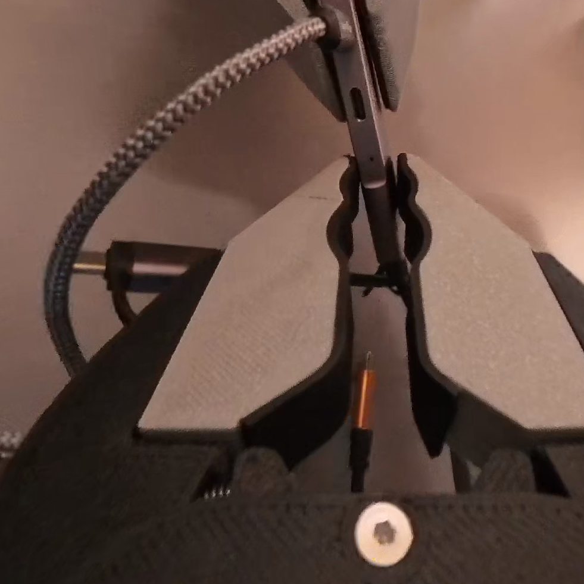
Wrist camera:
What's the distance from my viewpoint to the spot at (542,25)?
The estimated depth of the spot at (542,25) from the camera is 303 mm.
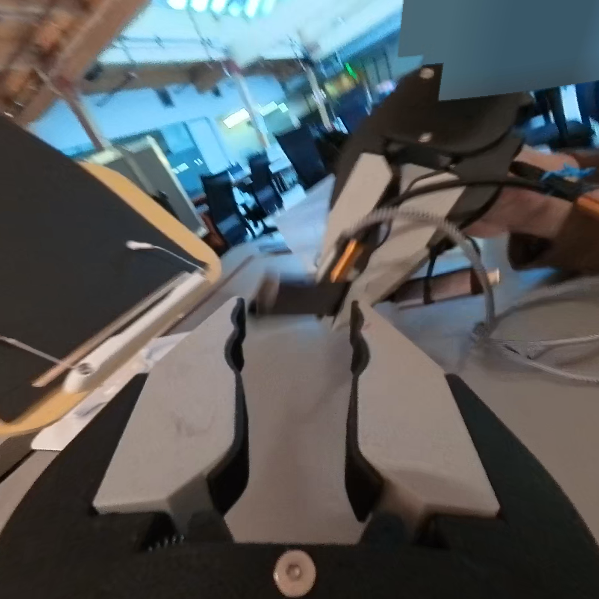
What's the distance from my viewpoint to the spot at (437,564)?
The estimated depth of the spot at (437,564) from the camera is 47 mm.
